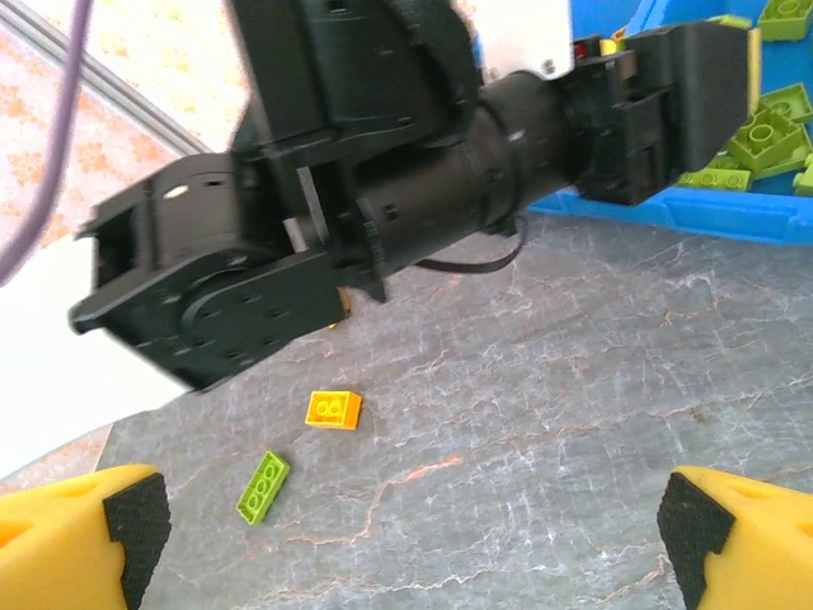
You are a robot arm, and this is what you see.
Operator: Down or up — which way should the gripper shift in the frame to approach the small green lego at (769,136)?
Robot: up
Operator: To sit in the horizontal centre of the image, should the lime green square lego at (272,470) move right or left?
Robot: right
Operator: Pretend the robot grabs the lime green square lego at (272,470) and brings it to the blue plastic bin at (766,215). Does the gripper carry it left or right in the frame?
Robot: right
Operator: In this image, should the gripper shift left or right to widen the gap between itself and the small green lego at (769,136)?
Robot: left
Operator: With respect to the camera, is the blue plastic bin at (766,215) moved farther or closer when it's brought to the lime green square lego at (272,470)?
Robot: farther
